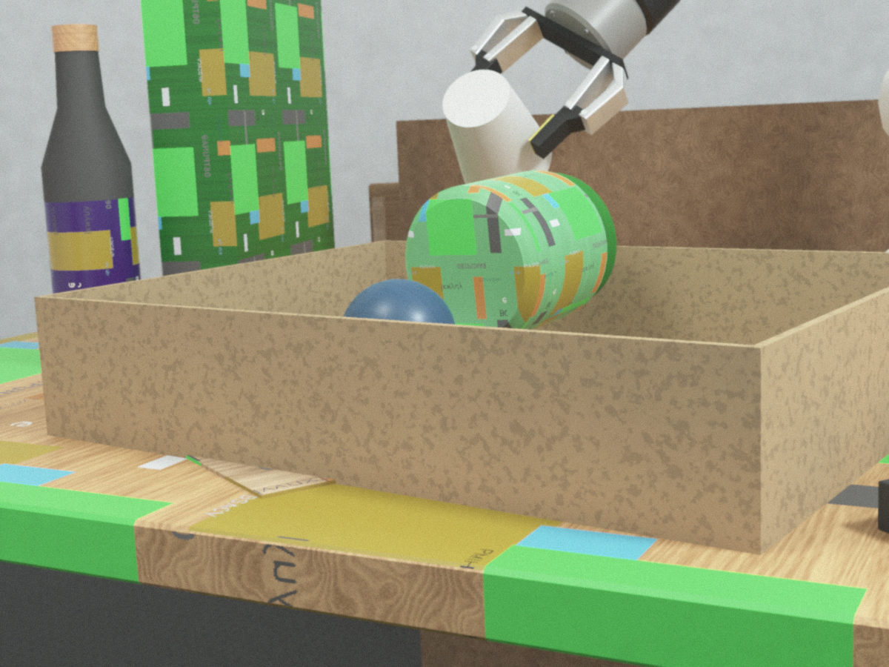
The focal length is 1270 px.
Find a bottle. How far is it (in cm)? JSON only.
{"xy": [87, 175], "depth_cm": 84.1}
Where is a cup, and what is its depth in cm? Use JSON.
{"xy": [490, 127], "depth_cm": 90.1}
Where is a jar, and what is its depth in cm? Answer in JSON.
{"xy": [513, 249], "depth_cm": 65.9}
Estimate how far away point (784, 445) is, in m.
0.464
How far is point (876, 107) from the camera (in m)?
1.336
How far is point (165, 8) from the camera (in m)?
0.863
